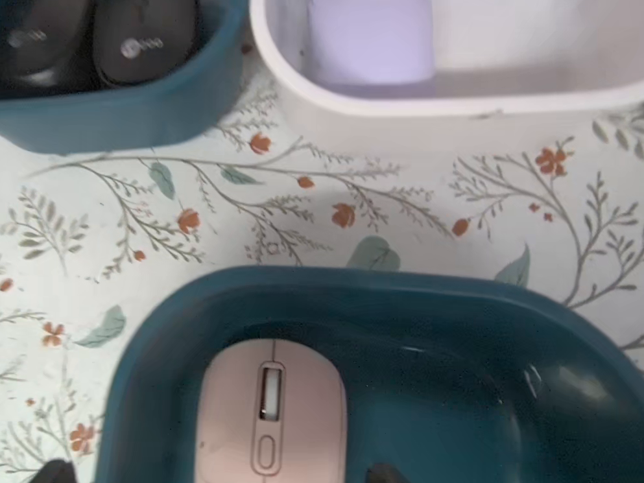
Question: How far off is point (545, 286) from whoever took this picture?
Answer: approximately 8.8 inches

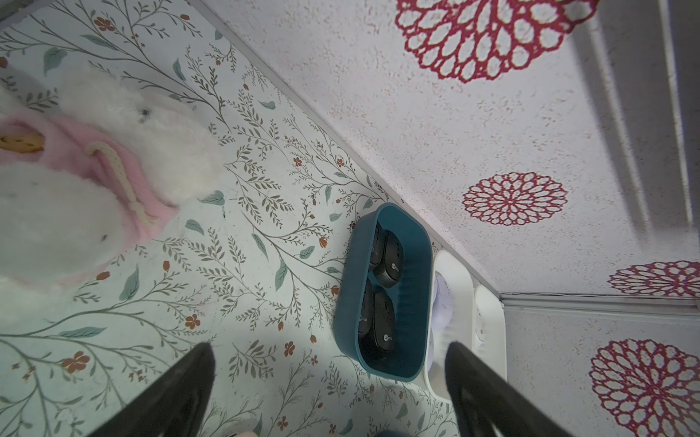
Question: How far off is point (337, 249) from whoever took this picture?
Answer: approximately 16.0 inches

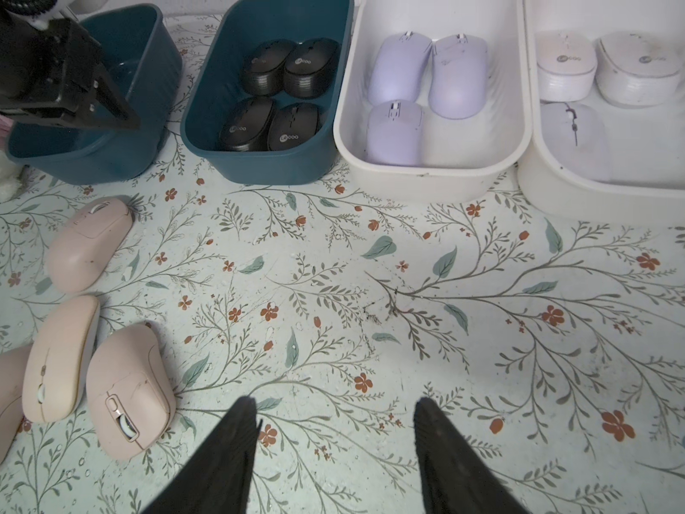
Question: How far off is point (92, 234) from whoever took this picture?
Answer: approximately 12.1 inches

